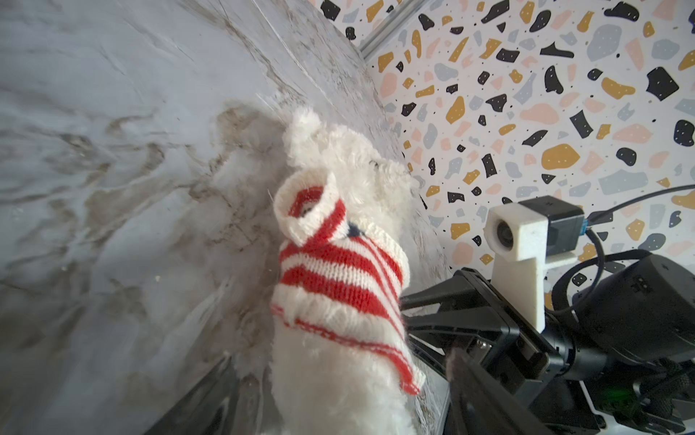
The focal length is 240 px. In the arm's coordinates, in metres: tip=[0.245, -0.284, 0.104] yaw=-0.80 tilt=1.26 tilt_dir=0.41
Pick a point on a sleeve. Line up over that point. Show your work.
Sleeve: pixel (304, 203)
Going straight down, the gripper lands at: (220, 389)
Error right in the picture: about -0.019 m, after correcting for the viewing angle (in raw pixels, the point is right of the landing spot)
Error up in the picture: about 0.073 m
Picture right, in the arm's axes = (cos(yaw), sin(yaw)) = (cos(-0.80), sin(-0.80)) = (0.697, -0.717)
Picture up, in the arm's axes = (-sin(yaw), cos(yaw)) = (0.717, 0.697)
Move = error right * picture right + error up * picture up = -0.019 * (0.697, -0.717) + 0.073 * (0.717, 0.697) = (0.039, 0.065) m
Goal = tip + move = (0.245, -0.284) + (0.039, 0.065) = (0.284, -0.219) m
Distance to move = sqrt(0.039^2 + 0.065^2) = 0.076 m
Lined up before moving (within 0.02 m)? 0.076 >= 0.02, so no
